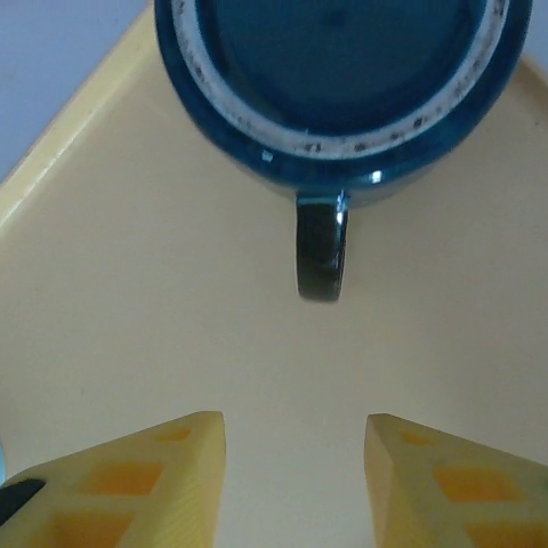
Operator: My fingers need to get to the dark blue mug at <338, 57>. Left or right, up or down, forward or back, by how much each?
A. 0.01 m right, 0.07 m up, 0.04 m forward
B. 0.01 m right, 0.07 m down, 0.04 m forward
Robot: A
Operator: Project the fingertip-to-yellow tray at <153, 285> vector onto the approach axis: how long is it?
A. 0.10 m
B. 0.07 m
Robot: A
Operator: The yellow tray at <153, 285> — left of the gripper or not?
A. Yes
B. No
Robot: A
